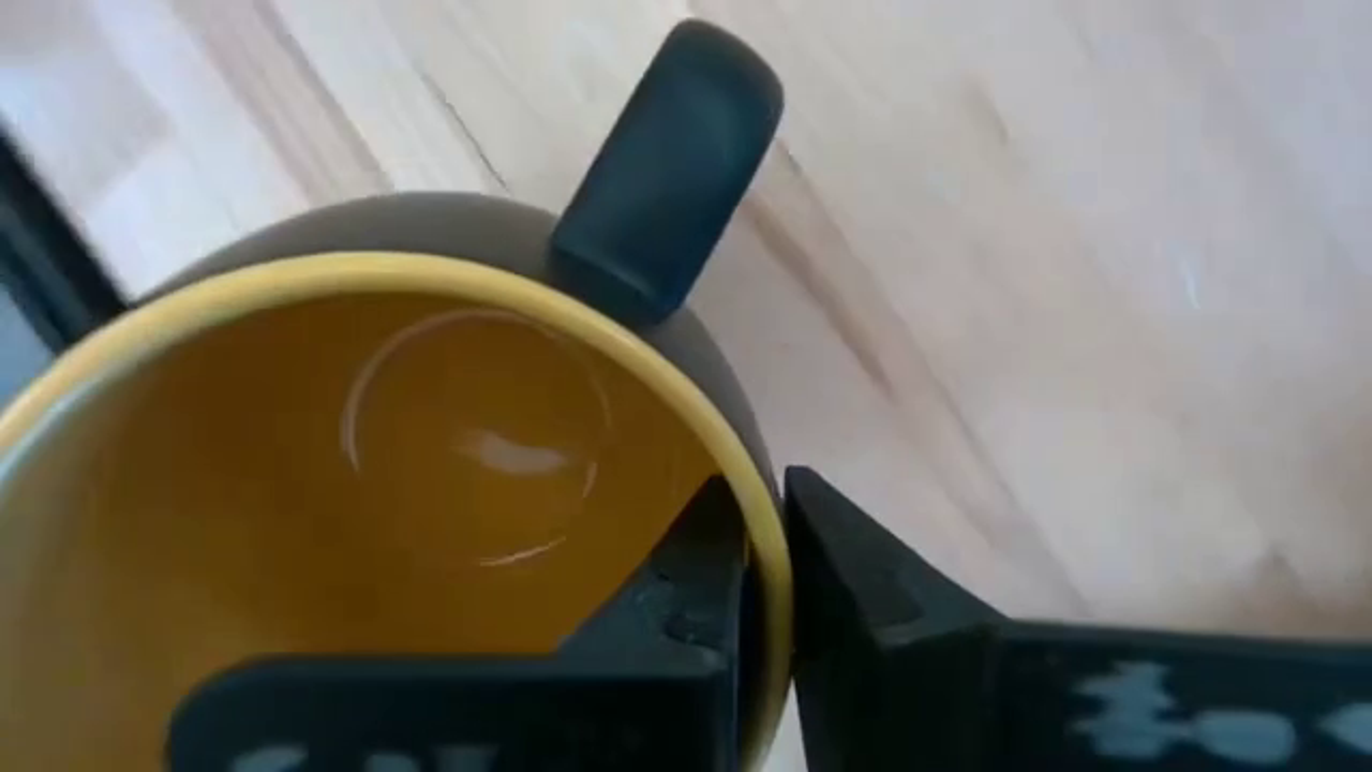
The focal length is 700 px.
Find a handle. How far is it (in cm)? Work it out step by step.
Position in the image: (669, 174)
Edges: (608, 139), (732, 211)
Apparent size = √((732 - 608)² + (211 - 139)²) = 143 px
Physical size ≈ 1.7 cm
Depth = focal length × physical size / apparent size = 700 × 1.7 / 143 = 8.3 cm
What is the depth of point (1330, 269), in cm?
16.7
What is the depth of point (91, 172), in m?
0.209
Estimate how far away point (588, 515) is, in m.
0.151
